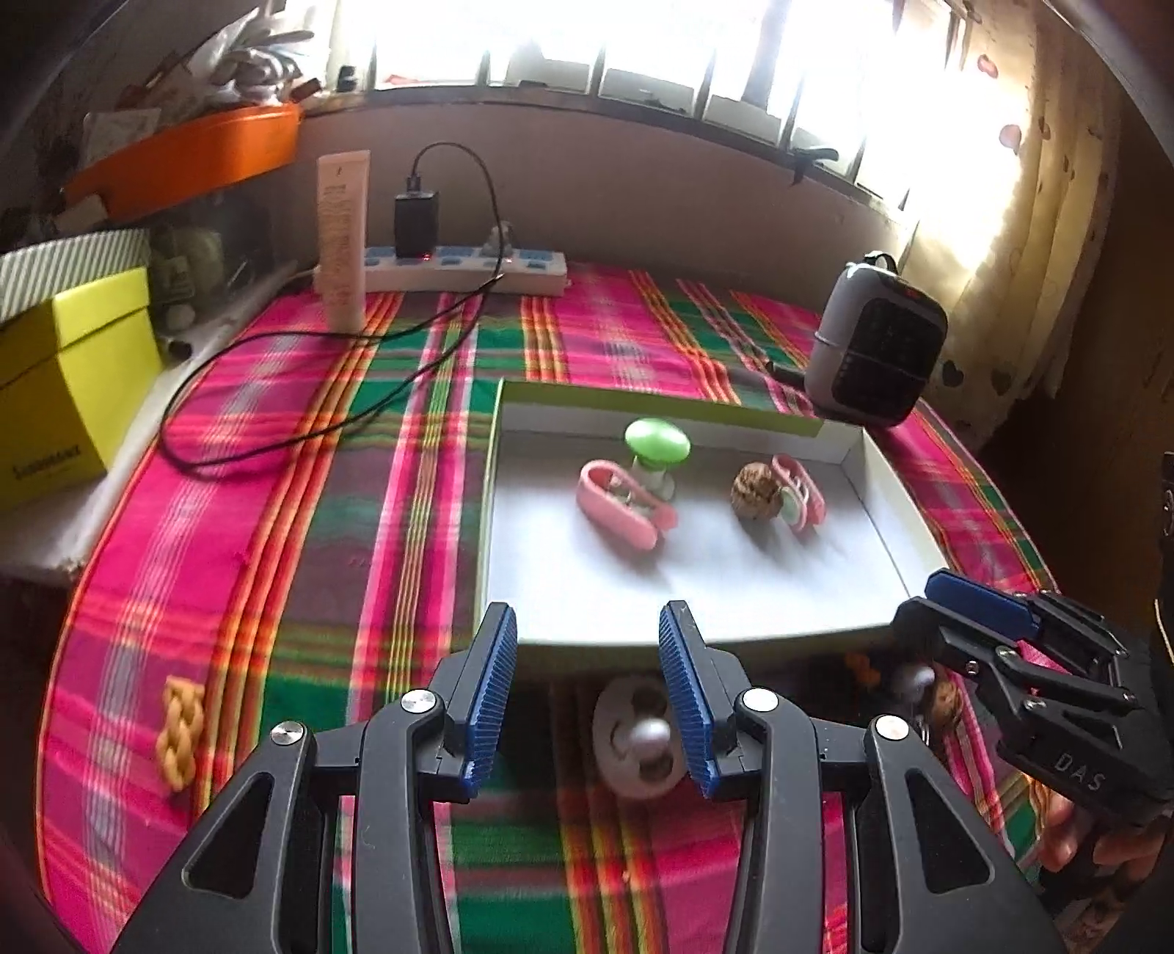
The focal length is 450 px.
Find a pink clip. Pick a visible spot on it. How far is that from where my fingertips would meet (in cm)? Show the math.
Where the fingertips would meet: at (585, 617), depth: about 13.1 cm
Pink clip: at (596, 498), depth: about 20.7 cm
Ahead = object depth - fingertip depth = 20.7 - 13.1 = 7.6 cm
Right of the fingertips: about 0.5 cm
Down from the fingertips: about -3.5 cm
Total distance = sqrt(ahead^2 + right^2 + down^2) = sqrt(7.6^2 + 0.5^2 + (-3.5)^2) = 8.4 cm
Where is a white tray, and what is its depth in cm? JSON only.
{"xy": [764, 588], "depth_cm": 20.6}
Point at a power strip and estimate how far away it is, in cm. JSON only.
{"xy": [454, 266], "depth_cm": 37.2}
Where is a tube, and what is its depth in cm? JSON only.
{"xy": [344, 170], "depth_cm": 21.9}
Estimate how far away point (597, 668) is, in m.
0.145
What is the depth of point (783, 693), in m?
0.168
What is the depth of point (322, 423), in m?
0.231
